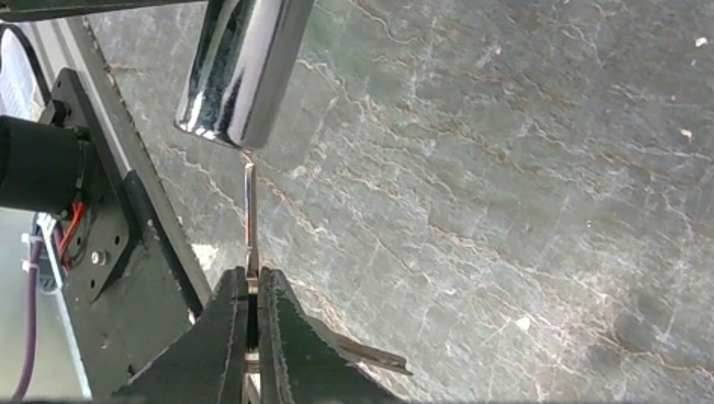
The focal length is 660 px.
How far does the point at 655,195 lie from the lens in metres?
0.200

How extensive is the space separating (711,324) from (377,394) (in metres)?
0.140

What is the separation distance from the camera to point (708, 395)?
0.604 feet

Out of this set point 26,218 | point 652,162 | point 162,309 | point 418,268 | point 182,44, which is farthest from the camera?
point 26,218

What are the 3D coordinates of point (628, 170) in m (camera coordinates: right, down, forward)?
(0.079, -0.009, 0.206)

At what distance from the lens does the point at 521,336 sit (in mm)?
220

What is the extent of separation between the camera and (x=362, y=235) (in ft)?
0.890

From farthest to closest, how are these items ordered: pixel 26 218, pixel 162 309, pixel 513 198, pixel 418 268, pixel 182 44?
1. pixel 26 218
2. pixel 182 44
3. pixel 162 309
4. pixel 418 268
5. pixel 513 198

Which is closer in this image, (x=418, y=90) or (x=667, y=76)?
(x=667, y=76)

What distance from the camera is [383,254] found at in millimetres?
263

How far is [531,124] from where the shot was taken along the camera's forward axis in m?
0.229

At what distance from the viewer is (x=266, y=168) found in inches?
12.55

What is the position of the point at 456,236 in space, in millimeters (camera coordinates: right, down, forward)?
(34, 13, 242)

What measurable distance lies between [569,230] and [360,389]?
149 mm

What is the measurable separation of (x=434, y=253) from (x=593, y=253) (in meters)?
0.057

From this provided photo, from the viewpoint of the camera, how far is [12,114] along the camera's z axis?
576 mm

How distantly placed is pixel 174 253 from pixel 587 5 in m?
0.251

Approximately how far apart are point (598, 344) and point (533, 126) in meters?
0.072

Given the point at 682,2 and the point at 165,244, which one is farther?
the point at 165,244

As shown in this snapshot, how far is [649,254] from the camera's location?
19.9cm

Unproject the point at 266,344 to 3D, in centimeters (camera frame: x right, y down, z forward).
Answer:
(-1.4, 2.1, 9.7)

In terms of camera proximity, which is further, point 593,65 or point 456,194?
point 456,194

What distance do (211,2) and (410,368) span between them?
0.526 ft
